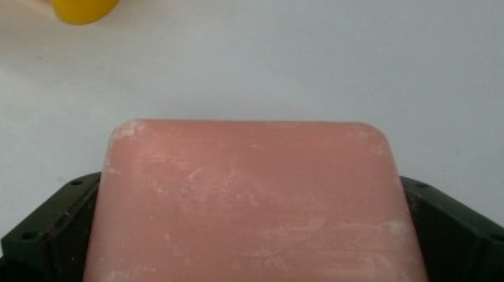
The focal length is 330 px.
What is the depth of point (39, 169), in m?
0.115
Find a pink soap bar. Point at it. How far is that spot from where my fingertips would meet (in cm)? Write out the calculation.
Where the fingertips would meet: pixel (242, 197), depth ≈ 11.2 cm
Pink soap bar: pixel (253, 232), depth ≈ 7.0 cm
Forward = object depth − fingertip depth = 7.0 − 11.2 = -4.2 cm
Right of the fingertips ≈ -0.1 cm
Down from the fingertips ≈ 0.5 cm
Straight-line distance = √(forward² + right² + down²) = √((-4.2)² + (-0.1)² + 0.5²) = 4.2 cm
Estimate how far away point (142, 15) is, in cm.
14.9
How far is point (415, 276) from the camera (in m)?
0.067
